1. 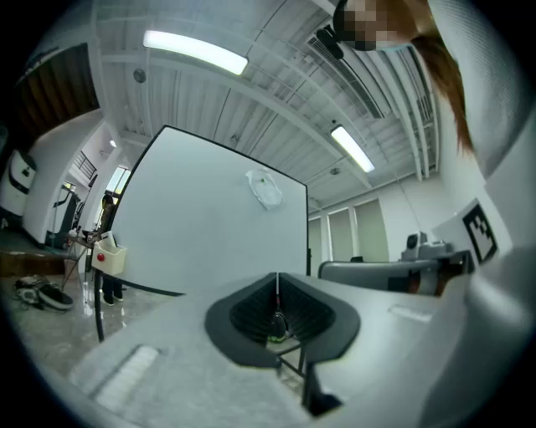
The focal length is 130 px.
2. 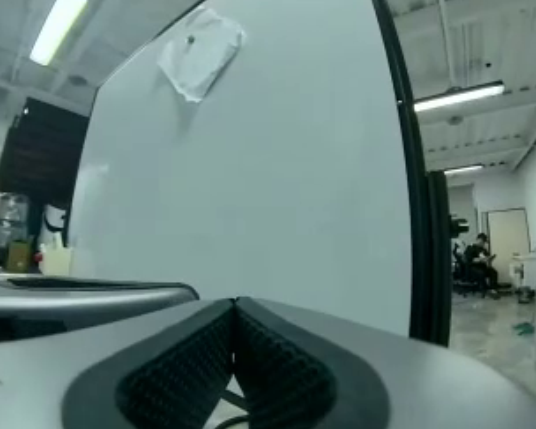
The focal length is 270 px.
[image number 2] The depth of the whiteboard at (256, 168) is 39 centimetres.
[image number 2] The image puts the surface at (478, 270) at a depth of 438 centimetres.
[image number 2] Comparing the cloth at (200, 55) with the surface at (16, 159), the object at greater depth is the surface at (16, 159).
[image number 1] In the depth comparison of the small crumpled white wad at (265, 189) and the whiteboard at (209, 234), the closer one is the whiteboard.
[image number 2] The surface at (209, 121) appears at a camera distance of 46 centimetres.
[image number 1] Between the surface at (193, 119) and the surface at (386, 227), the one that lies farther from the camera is the surface at (386, 227).
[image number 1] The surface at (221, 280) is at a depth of 52 centimetres.
